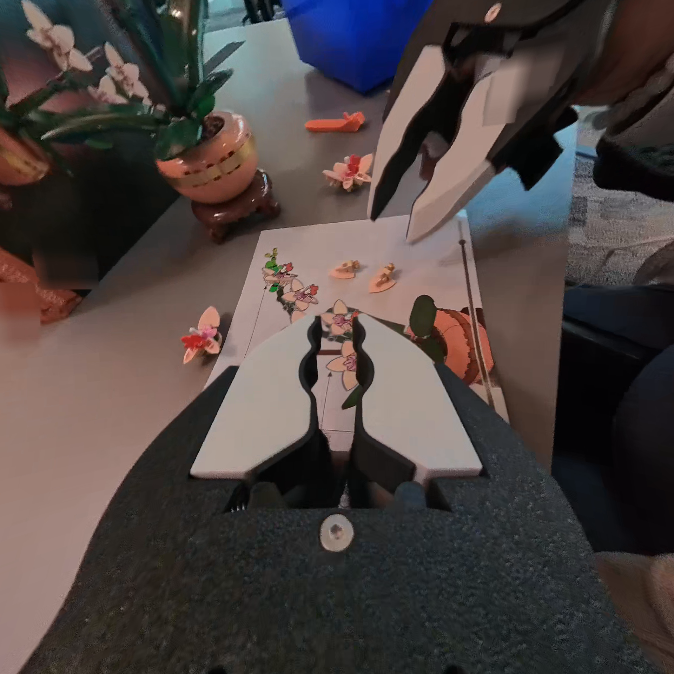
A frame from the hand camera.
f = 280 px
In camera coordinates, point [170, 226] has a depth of 297mm.
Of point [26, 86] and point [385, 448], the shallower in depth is point [385, 448].
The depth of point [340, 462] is 151mm.
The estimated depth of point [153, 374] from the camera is 206mm.
